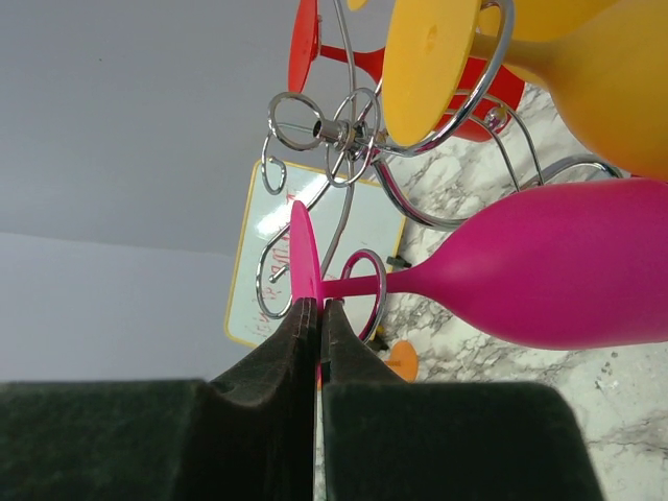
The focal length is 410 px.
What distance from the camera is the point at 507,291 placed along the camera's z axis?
141 mm

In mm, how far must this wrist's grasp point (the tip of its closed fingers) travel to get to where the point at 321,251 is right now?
568

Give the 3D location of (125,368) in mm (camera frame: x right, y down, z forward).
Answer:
(-462, 252, 887)

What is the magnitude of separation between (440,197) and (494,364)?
265 mm

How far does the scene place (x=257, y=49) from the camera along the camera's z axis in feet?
1.81

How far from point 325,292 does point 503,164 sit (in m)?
0.47

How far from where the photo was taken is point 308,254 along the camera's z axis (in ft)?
0.49

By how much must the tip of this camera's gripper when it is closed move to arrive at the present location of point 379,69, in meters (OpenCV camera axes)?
(0.038, -0.158, 0.157)

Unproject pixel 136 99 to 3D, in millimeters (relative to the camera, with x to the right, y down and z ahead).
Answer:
(-295, -226, 596)

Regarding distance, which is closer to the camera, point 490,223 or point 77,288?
point 490,223

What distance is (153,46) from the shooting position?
52.4 centimetres

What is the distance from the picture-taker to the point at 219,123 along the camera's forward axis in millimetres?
667

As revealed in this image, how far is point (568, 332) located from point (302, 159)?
0.67 meters

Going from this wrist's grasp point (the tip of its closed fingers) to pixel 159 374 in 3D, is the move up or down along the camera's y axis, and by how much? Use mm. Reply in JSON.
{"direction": "down", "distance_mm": 251}

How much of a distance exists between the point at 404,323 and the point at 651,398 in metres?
0.37

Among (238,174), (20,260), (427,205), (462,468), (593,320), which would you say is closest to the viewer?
(462,468)

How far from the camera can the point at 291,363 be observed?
8.6 cm

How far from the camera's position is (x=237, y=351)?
1010 mm

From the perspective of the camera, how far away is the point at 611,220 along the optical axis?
0.443 feet

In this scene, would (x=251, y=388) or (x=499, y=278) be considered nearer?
(x=251, y=388)

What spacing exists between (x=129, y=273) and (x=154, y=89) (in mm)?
541

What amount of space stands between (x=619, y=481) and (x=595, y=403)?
2.66 inches

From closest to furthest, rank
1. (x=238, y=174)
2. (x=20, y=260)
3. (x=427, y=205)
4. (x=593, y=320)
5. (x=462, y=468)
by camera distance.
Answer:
(x=462, y=468) → (x=593, y=320) → (x=427, y=205) → (x=238, y=174) → (x=20, y=260)

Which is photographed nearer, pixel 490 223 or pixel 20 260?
pixel 490 223

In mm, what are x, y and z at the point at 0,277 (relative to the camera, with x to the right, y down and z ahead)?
(-717, 50, 861)

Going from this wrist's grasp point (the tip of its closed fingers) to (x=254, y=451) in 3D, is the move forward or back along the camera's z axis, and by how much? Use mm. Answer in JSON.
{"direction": "back", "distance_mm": 97}

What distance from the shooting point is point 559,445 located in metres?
0.03
